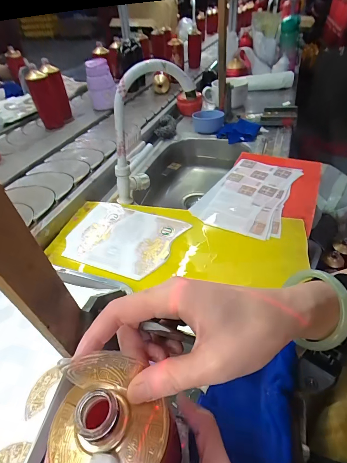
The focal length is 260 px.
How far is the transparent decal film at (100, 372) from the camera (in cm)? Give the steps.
Endpoints: (57, 367), (143, 367)
True size ≈ 5.6 cm
Size in the image = 143 − 57 = 86 px
Depth = focal length × true size / size in the image = 260 × 5.6 / 86 = 16.9 cm
